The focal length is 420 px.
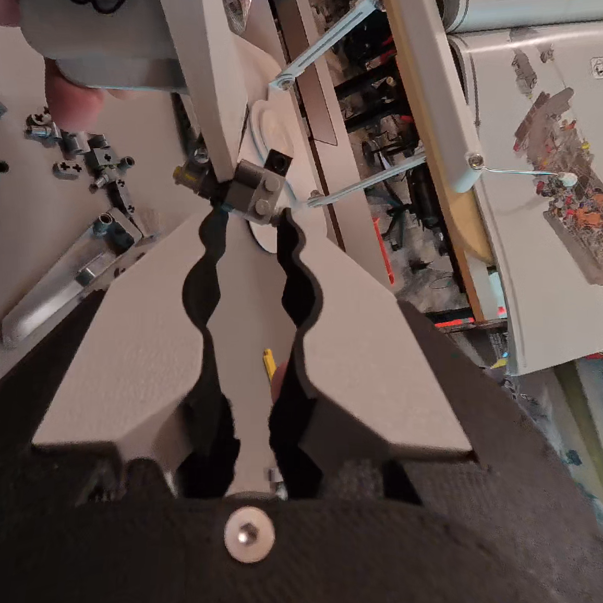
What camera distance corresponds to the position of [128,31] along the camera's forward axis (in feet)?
0.346

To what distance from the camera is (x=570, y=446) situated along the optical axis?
1.749 feet

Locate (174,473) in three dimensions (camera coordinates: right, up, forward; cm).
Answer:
(-7.2, -9.2, 24.0)

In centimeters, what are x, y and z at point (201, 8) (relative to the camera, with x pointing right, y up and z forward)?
(-2.7, 7.8, 10.0)

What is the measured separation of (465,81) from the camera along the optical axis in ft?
0.968

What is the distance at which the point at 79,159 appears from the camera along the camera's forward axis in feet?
0.694

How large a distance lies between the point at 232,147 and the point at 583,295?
31.8cm

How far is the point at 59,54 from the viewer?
4.20 inches

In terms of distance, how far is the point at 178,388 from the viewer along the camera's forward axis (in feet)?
0.235

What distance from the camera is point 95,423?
0.066 meters

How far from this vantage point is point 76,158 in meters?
0.210

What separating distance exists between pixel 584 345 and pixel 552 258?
0.224ft

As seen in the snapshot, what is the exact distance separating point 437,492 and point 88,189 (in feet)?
0.727

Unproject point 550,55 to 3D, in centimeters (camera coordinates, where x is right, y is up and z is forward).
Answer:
(18.2, 18.6, 31.3)

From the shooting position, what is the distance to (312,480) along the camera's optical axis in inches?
12.42
